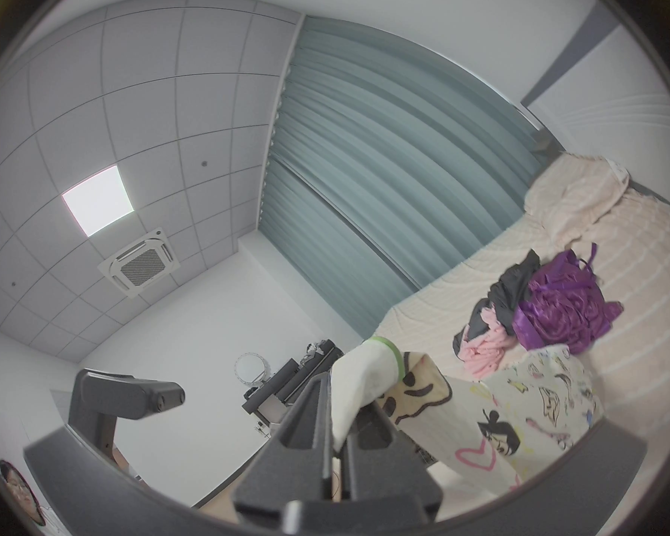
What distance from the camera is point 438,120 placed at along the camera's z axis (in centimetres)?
113.4

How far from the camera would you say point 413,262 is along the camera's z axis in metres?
1.892

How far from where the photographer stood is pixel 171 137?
123.3 cm

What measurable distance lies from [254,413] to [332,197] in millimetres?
3018

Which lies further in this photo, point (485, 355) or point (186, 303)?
point (186, 303)

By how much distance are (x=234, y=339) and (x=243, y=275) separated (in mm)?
1166

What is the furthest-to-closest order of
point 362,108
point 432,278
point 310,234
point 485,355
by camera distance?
point 310,234 → point 432,278 → point 362,108 → point 485,355

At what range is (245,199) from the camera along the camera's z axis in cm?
276.0

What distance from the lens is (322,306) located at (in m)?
3.247

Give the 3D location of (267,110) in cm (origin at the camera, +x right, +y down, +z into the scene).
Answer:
(-78.4, -186.3, 182.9)

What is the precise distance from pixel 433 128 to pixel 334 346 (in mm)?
3007

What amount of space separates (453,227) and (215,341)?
3.473 metres

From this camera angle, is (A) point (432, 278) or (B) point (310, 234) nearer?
(A) point (432, 278)

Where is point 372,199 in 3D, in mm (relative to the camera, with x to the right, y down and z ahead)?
(370, -670, 1835)

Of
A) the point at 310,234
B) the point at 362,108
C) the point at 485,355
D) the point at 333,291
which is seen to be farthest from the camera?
the point at 333,291

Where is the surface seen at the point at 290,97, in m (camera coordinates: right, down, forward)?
(-0.485, -1.910, 1.715)

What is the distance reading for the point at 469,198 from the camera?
1.284 m

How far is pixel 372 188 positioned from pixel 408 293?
3.906ft

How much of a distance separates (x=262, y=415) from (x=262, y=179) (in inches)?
136.27

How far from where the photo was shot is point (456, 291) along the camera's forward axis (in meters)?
1.047

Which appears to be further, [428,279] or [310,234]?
[310,234]

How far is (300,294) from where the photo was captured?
322.6 centimetres

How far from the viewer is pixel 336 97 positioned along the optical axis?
1.462 m
